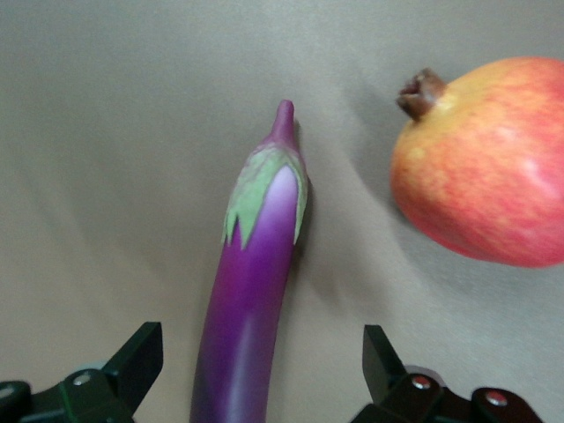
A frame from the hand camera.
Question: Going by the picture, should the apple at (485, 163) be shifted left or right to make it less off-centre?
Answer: left

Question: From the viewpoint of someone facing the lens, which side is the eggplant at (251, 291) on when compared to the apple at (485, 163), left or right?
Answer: right

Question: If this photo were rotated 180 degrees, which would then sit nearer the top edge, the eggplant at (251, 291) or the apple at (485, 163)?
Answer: the eggplant

